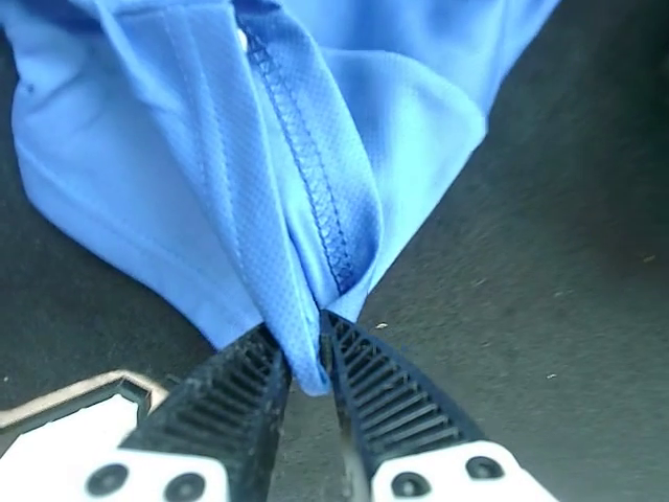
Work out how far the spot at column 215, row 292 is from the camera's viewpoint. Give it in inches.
6.6 inches

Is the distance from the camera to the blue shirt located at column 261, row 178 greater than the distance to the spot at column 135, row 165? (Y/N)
N

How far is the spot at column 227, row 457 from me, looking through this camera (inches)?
3.2 inches

